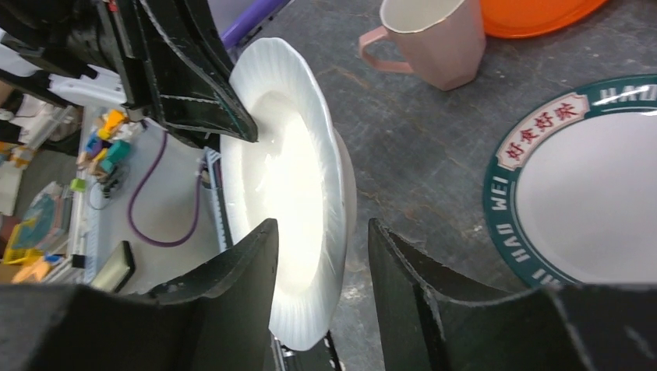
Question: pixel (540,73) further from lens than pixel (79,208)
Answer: Nope

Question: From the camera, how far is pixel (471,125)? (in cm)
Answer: 35.4 cm

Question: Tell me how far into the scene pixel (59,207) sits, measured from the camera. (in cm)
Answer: 241.2 cm

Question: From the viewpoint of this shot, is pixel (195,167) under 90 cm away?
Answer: Yep

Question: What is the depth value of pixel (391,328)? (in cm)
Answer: 9.6 cm

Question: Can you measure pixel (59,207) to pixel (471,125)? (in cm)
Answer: 295.1 cm

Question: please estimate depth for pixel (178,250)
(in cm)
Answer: 54.3 cm

